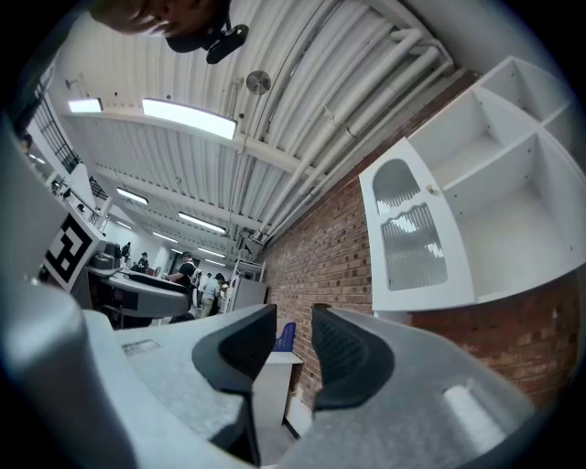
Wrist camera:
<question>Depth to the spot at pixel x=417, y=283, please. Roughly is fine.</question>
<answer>I'd estimate 1 foot.</answer>
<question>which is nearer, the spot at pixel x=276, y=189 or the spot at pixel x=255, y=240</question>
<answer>The spot at pixel x=276, y=189, by the look of it.</answer>
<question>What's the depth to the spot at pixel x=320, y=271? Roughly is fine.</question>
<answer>It's roughly 4 feet from the lens.</answer>
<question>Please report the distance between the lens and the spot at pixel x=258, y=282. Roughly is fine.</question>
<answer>8 feet, roughly.</answer>
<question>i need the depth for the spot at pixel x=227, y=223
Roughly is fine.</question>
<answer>Approximately 12 feet.</answer>
